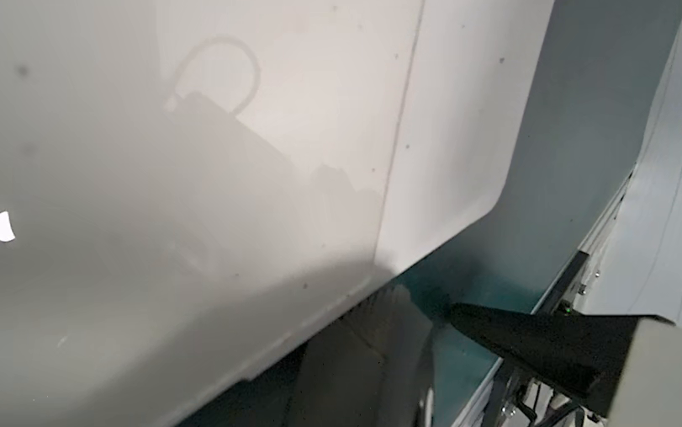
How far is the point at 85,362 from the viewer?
7.5 cm

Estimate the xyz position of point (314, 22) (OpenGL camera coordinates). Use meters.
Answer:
(-0.004, 0.028, -0.087)

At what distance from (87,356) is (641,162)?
28.89 inches

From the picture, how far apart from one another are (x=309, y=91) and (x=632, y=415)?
10.8cm

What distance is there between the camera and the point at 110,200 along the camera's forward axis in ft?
0.225

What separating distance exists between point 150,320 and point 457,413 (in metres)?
0.267

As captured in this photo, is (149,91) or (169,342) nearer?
(149,91)

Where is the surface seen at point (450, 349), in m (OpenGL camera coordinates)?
(0.047, -0.055, -0.251)

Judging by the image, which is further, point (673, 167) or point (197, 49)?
point (673, 167)

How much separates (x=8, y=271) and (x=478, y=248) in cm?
19.3

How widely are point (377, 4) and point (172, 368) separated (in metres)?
0.067

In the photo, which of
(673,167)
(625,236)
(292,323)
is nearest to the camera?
(292,323)

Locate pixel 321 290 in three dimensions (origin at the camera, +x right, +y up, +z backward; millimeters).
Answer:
(-4, -15, -121)

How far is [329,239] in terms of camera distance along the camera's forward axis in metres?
0.115

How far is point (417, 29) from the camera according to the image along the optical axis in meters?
0.115

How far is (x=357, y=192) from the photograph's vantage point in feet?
0.388

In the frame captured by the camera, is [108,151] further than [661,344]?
No

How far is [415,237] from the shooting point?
0.496ft

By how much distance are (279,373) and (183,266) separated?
0.052 meters

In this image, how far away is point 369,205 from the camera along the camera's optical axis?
0.409 feet

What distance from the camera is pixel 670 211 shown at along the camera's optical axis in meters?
0.690

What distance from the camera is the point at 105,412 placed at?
8.2 cm

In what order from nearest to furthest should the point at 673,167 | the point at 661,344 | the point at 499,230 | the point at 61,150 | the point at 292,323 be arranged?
the point at 61,150 → the point at 292,323 → the point at 661,344 → the point at 499,230 → the point at 673,167
